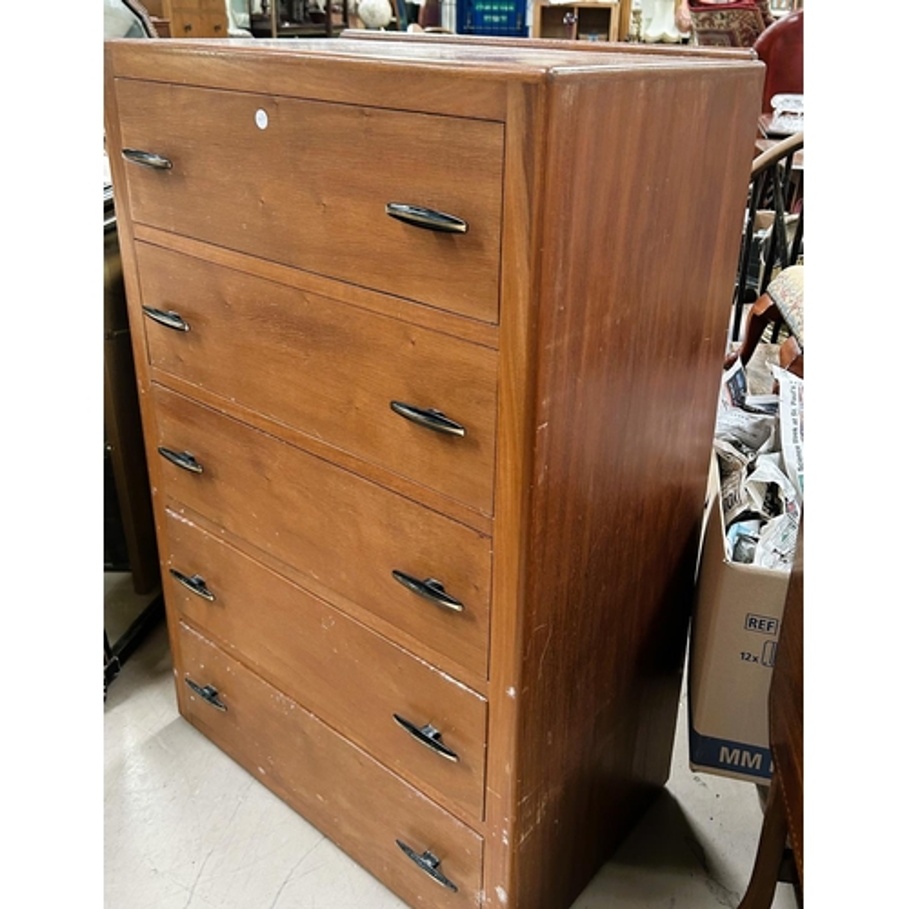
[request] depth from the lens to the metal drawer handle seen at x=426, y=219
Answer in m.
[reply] roughly 1.764 m
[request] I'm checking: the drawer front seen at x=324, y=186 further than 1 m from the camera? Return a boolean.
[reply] true
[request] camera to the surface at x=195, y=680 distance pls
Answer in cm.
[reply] roughly 259.2 cm
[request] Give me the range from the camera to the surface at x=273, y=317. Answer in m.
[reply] roughly 2.046 m
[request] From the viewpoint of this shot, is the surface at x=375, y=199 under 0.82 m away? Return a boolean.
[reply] false
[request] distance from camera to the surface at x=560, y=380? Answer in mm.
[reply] roughly 1813 mm
